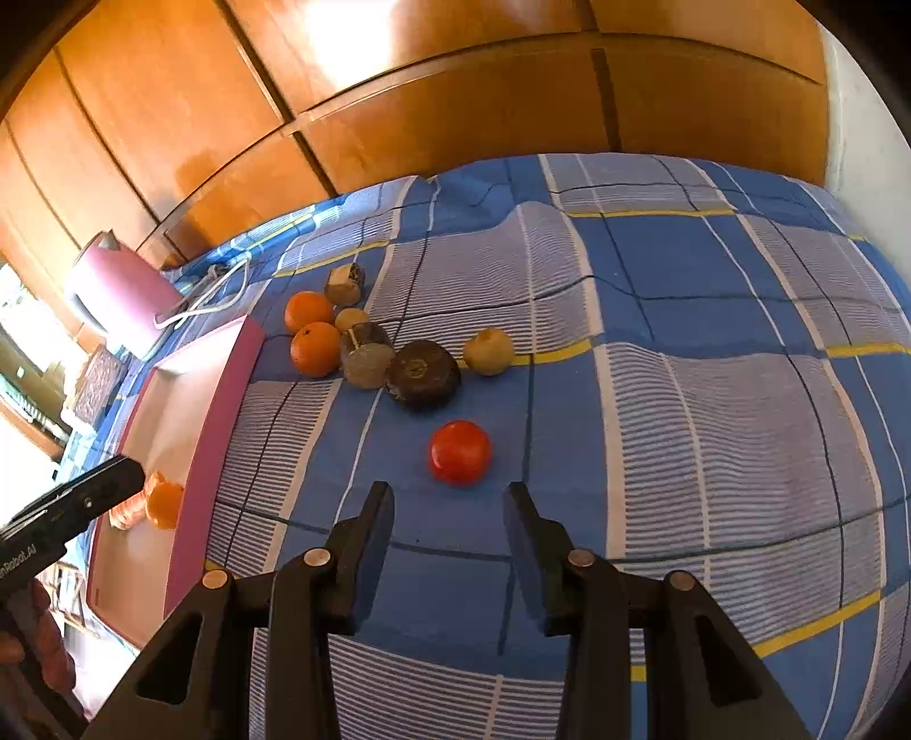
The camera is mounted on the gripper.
After a left-right mirror of this image, would the orange @ (314,345) sit in the right or left half?
Answer:
right
Pulling a string tight with the orange @ (314,345) as the anchor and the small red fruit @ (460,456) as the far end, which way does it stretch in the image, left or right?
Answer:
right
Would the small red fruit @ (460,456) need a longer hook than the orange @ (314,345) to pull it in to the camera?
Answer:
no
Using a camera frame where z increases straight out from the lens, is the z value of the orange @ (314,345) larger than that of the small red fruit @ (460,456)?
Answer:
yes
